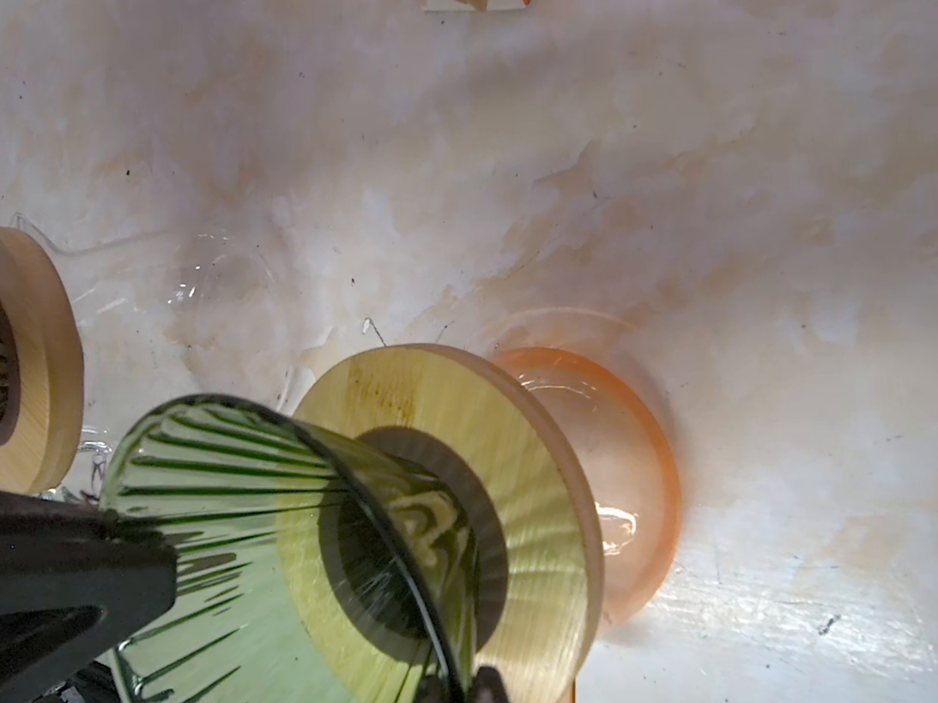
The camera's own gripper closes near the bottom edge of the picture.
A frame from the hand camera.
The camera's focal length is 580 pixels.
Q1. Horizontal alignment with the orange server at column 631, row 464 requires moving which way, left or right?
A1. right

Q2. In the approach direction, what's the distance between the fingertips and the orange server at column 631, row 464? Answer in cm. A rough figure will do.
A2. 12 cm

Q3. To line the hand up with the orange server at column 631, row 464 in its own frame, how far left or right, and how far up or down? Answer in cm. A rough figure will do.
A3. 7 cm right, 4 cm down

